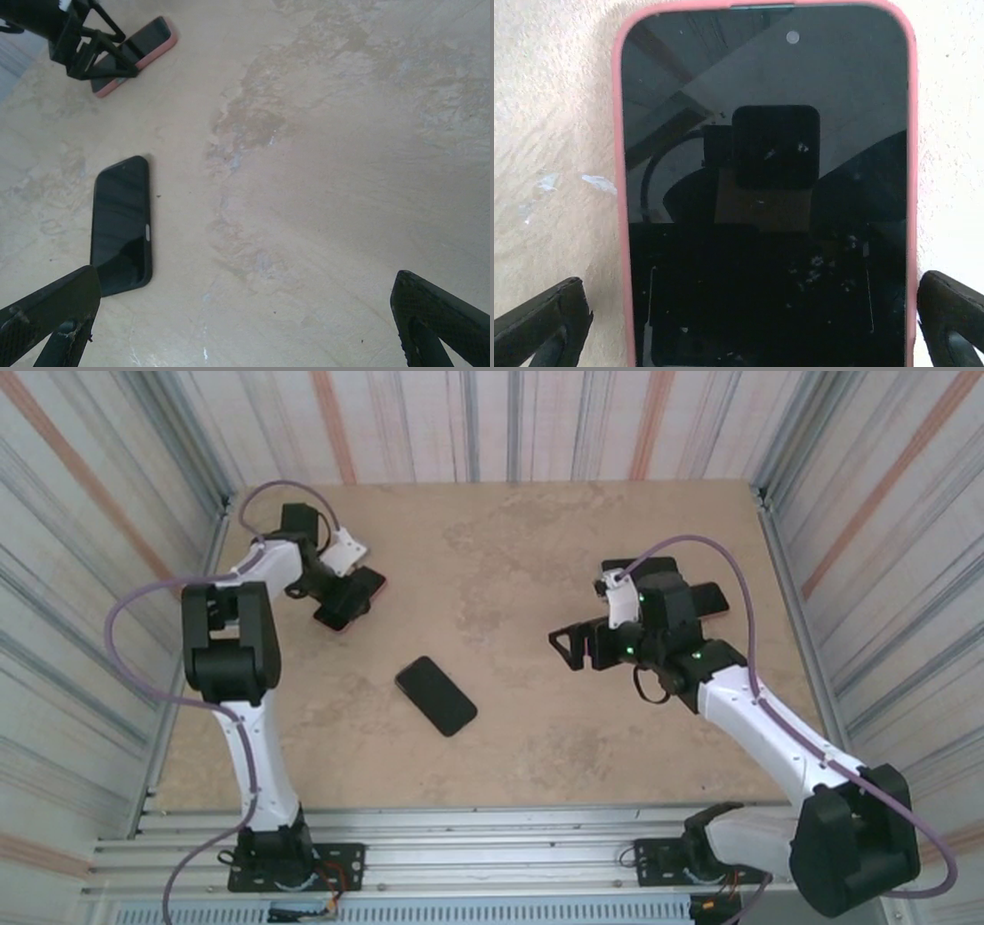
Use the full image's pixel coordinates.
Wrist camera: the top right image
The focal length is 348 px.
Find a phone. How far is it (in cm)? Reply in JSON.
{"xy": [767, 209], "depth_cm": 8.7}
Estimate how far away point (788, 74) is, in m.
0.084
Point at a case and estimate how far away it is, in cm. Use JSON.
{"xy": [621, 191], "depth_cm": 8.8}
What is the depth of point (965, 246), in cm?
9.6
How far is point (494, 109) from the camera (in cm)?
9.7
